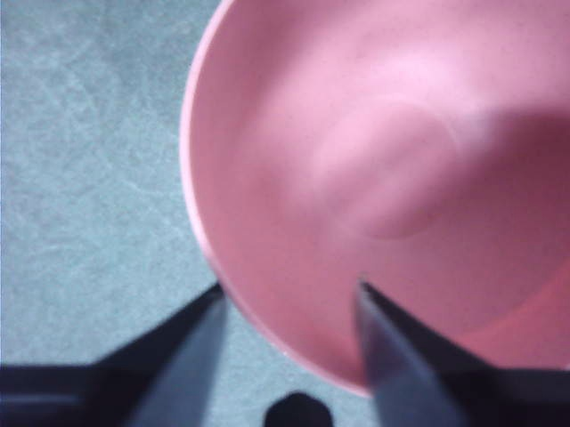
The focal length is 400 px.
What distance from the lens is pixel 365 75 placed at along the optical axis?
179 millimetres

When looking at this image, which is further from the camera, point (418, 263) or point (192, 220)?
point (418, 263)

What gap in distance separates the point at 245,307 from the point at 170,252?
108mm

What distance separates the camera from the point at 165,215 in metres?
0.201

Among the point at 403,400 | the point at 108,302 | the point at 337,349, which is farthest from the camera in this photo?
the point at 108,302

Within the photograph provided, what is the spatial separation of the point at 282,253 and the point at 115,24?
134 millimetres

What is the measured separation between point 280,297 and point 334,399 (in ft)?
0.382

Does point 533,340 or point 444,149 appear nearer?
point 533,340

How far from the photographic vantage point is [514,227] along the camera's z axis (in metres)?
0.164

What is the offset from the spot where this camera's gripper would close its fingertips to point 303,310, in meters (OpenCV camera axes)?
(0.004, 0.009, 0.006)

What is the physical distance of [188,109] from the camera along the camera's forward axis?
10.4cm

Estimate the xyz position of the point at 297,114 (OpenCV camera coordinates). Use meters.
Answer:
(0.002, -0.041, 0.167)

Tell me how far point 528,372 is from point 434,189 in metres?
0.136

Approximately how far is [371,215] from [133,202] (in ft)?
0.382

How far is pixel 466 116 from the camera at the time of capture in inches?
7.30

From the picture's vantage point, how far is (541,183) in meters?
0.160

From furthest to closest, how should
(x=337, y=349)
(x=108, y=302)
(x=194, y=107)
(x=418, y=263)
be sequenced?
(x=108, y=302) → (x=418, y=263) → (x=337, y=349) → (x=194, y=107)

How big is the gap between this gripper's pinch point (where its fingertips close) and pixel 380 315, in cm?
3.8

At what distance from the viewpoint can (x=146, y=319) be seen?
0.208 m

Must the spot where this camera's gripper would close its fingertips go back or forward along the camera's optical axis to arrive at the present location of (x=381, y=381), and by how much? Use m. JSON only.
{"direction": "back", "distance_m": 0.043}

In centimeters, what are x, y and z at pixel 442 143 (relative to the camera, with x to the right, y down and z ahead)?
(7.0, -3.2, 18.8)

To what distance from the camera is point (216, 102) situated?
119 millimetres

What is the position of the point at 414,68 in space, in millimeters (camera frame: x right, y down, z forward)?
(55, -65, 181)

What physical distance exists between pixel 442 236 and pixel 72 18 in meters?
0.196

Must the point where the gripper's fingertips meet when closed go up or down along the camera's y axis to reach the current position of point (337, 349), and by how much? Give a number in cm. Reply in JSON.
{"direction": "down", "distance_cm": 1.8}

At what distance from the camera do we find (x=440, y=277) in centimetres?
16.6

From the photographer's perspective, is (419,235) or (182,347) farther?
(419,235)
